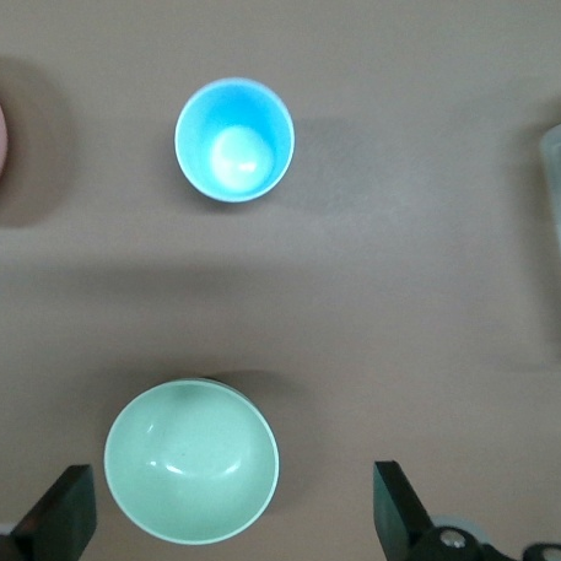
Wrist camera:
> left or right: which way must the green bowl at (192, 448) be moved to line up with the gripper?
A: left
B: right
B
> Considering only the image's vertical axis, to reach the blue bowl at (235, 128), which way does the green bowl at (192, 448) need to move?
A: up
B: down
A
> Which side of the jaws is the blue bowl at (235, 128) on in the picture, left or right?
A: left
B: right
A
